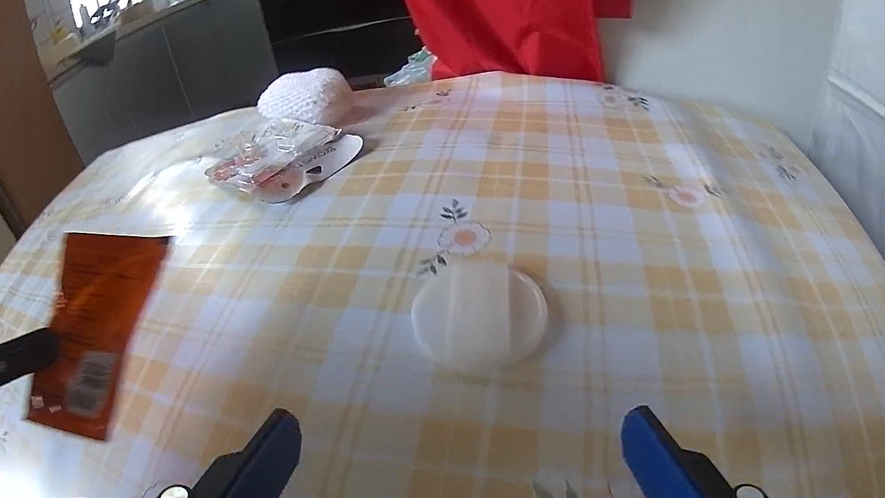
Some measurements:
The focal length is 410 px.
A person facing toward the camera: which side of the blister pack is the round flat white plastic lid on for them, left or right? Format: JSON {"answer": "left"}
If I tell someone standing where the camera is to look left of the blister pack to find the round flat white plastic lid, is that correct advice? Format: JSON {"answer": "no"}
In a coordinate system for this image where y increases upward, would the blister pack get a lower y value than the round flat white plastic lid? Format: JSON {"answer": "no"}
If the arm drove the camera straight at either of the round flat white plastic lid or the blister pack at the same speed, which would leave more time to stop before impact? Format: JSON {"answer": "the blister pack"}
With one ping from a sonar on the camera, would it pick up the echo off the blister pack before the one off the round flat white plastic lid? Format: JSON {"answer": "no"}
